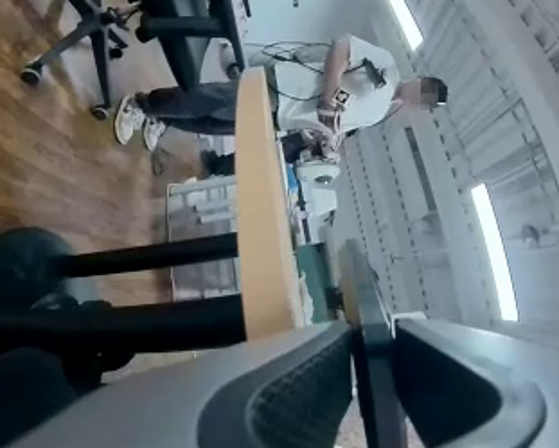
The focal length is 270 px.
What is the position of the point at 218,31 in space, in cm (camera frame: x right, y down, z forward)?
(-18.8, -55.1, 66.4)

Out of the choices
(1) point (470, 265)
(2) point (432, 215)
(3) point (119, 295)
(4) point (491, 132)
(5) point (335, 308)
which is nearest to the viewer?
(5) point (335, 308)

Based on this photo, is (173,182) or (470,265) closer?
(173,182)

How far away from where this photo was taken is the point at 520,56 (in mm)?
1354

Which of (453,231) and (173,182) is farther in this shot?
(453,231)

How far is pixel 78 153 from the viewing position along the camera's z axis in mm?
923

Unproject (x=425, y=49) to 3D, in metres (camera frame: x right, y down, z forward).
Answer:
(1.957, -2.343, 2.901)

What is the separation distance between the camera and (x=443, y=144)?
3130 mm

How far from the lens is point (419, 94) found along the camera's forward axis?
1.149m

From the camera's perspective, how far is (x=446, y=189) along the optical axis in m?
3.128

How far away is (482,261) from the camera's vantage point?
278.8cm

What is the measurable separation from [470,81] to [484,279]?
2360 mm

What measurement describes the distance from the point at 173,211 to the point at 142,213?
272 mm

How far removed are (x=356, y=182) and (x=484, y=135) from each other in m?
2.658

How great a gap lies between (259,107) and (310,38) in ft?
16.686

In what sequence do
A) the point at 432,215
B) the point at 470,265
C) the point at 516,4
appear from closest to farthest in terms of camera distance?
the point at 516,4 < the point at 470,265 < the point at 432,215

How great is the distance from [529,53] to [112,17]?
2.643 metres

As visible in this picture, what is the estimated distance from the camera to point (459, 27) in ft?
7.090

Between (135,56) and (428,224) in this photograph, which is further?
(428,224)

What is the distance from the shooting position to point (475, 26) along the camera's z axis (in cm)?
192.1

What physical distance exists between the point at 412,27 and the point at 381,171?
8.636 feet

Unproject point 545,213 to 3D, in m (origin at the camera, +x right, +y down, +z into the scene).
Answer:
(2.328, -0.030, 1.759)

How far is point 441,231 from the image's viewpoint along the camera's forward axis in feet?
11.390
